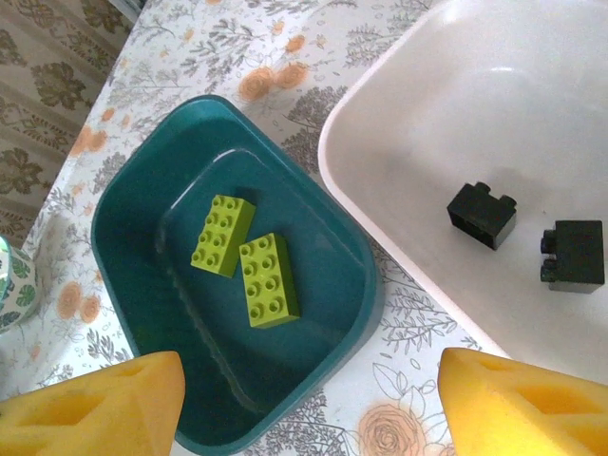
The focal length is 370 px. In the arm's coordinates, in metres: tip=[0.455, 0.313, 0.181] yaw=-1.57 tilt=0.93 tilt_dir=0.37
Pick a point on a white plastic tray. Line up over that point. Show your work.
White plastic tray: at (456, 95)
Where the gripper would land: (425, 377)
Error right in the image ≈ 0.051 m
Error up in the image ≈ 0.187 m
Image right, in the arm's axes = (cos(yaw), sin(yaw)) = (cos(-1.57), sin(-1.57)) = (0.001, -1.000)
Image up, in the arm's axes = (-sin(yaw), cos(yaw)) = (1.000, 0.001)
Move = error right × image right + error up × image up = 0.051 × (0.001, -1.000) + 0.187 × (1.000, 0.001) = (0.187, -0.051) m
Goal = tip + move = (0.455, 0.313) + (0.187, -0.051) = (0.642, 0.262) m
Length of the move = √(0.187² + (-0.051)²) = 0.194 m
Lined up before the move (within 0.02 m)? 0.194 ≥ 0.02, so no
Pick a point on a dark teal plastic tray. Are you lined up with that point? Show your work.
Dark teal plastic tray: at (123, 190)
Where the gripper would land: (425, 377)
Error right in the image ≈ -0.223 m
Error up in the image ≈ 0.156 m
Image right, in the arm's axes = (cos(yaw), sin(yaw)) = (cos(-1.57), sin(-1.57)) = (0.001, -1.000)
Image up, in the arm's axes = (-sin(yaw), cos(yaw)) = (1.000, 0.001)
Move = error right × image right + error up × image up = -0.223 × (0.001, -1.000) + 0.156 × (1.000, 0.001) = (0.156, 0.223) m
Goal = tip + move = (0.455, 0.313) + (0.156, 0.223) = (0.611, 0.536) m
Length of the move = √(0.156² + 0.223²) = 0.272 m
Lined up (within 0.02 m)? 0.272 ≥ 0.02, so no
